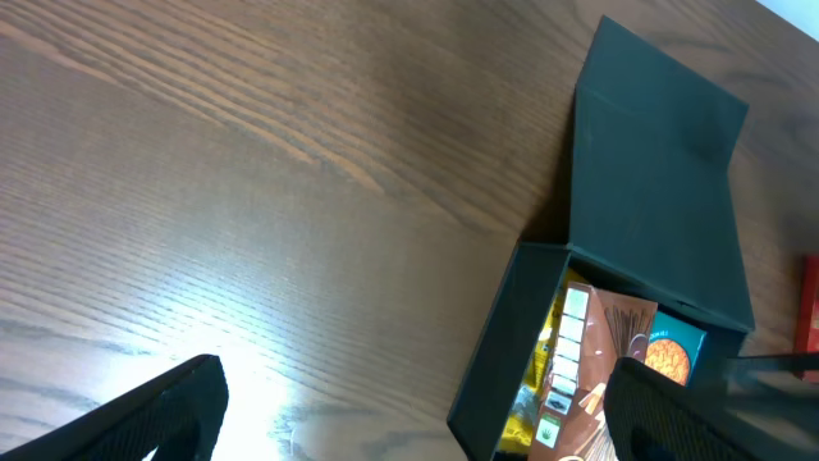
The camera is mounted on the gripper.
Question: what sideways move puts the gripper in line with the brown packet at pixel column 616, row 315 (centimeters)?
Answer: For the brown packet at pixel column 616, row 315: 15.8 cm to the right.

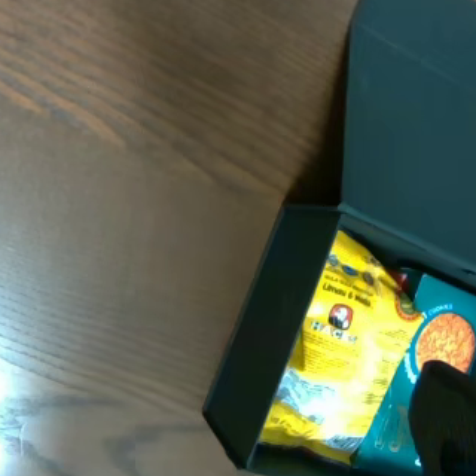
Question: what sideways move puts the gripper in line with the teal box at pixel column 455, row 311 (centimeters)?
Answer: For the teal box at pixel column 455, row 311: 21.6 cm to the right.

